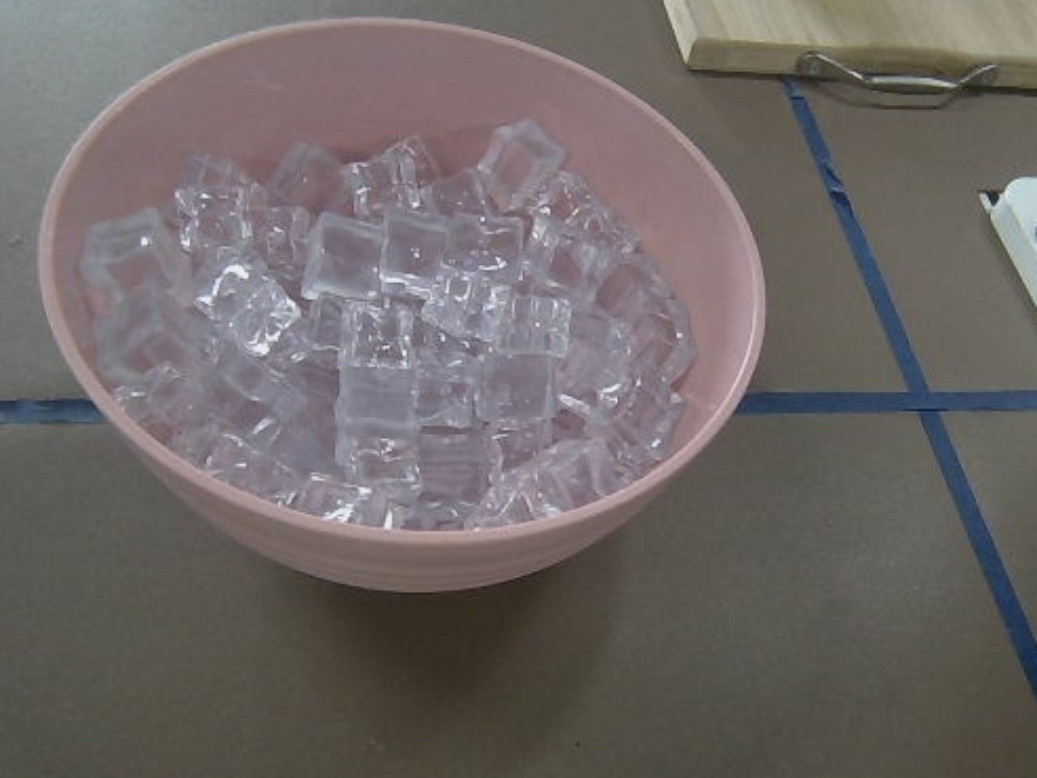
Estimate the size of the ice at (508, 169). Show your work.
Real size ≈ 2.8 cm
Edge pixels: (488, 191), (544, 131)
Size in the image = √((544 - 488)² + (191 - 131)²) = 82 px
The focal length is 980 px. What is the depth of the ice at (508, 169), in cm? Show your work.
Depth = focal length · real size / size in the image = 980 · 2.8 / 82 = 33.5 cm
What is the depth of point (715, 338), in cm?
30.9
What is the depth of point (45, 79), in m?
0.418
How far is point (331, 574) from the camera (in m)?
0.257
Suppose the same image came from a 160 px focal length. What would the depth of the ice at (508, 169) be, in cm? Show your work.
Depth = focal length · real size / size in the image = 160 · 2.8 / 82 = 5.5 cm
